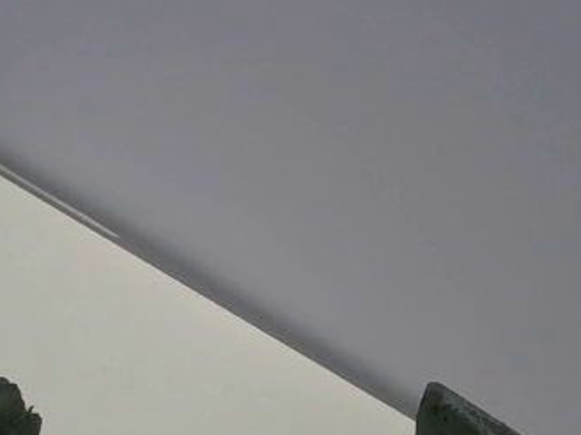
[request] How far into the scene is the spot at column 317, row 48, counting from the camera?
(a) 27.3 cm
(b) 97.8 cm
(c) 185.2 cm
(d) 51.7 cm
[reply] d
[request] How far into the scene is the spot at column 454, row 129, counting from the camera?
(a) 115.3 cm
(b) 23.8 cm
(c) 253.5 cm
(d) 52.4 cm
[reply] d
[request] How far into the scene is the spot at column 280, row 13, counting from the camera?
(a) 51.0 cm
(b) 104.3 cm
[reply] a
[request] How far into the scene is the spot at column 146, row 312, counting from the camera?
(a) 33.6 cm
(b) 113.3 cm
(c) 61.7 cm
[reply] c
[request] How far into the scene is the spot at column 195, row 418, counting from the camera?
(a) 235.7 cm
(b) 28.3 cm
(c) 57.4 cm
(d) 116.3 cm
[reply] c
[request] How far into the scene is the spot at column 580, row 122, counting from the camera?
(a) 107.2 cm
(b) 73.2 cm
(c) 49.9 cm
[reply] c
